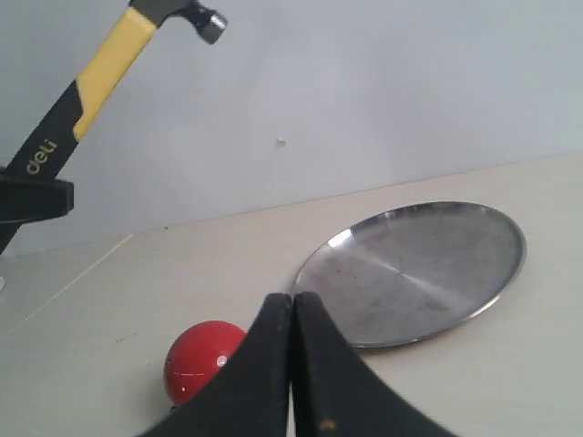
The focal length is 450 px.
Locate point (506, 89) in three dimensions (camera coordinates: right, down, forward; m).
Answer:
(0.290, -0.152, 0.610)

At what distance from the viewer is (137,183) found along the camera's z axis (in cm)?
96.3

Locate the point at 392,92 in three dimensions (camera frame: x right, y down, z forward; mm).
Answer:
(151, -164, 670)

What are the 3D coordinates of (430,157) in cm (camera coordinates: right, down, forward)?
(21.9, -6.9, 70.4)

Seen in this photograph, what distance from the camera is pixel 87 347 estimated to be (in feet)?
2.206

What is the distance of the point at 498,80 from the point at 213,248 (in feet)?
1.726

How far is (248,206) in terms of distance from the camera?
894 mm

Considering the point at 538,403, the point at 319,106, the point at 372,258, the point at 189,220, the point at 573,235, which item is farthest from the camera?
the point at 189,220

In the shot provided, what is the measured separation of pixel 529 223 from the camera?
19.90 inches

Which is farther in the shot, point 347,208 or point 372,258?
point 347,208

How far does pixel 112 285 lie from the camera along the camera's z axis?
85.6cm

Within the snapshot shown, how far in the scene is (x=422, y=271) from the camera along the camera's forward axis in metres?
0.501

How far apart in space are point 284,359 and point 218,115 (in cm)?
74.8

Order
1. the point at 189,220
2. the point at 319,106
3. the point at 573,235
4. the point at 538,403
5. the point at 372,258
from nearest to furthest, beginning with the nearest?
the point at 538,403 → the point at 573,235 → the point at 372,258 → the point at 319,106 → the point at 189,220

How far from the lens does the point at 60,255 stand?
117.7cm

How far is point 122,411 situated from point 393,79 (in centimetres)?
55.5

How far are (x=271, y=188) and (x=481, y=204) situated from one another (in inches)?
15.86

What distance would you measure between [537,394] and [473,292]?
0.405 feet

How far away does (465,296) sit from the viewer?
43.7cm

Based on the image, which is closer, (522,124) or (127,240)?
(522,124)

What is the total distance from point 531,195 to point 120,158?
75.7 centimetres

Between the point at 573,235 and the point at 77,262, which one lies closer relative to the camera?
the point at 573,235

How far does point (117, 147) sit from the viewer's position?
92.1 centimetres
